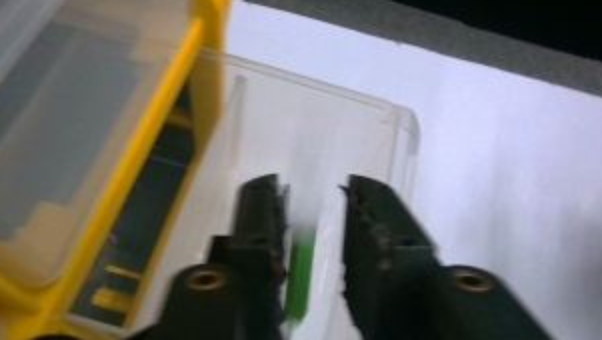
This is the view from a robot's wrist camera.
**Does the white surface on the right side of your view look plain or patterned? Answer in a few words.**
It looks plain.

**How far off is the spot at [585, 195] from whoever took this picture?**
31.2 centimeters

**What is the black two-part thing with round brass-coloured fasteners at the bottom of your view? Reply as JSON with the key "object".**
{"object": "gripper"}

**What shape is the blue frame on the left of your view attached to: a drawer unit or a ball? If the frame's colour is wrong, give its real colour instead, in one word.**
Yellow

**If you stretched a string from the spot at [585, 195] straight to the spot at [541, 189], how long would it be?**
3.2 centimeters

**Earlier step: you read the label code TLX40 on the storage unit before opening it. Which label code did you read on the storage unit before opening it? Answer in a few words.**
The code was TLX40.

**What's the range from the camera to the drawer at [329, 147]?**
22.5 centimeters

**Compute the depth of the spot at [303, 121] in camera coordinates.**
20.9 centimeters

